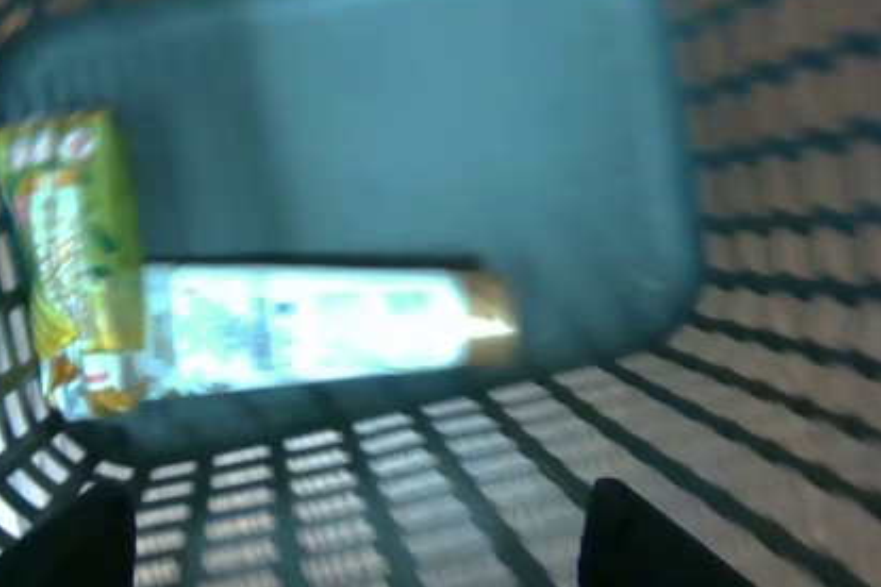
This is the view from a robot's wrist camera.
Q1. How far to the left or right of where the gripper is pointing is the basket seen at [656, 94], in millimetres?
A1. Right 173 millimeters

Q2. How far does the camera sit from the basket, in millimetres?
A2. Around 382 millimeters

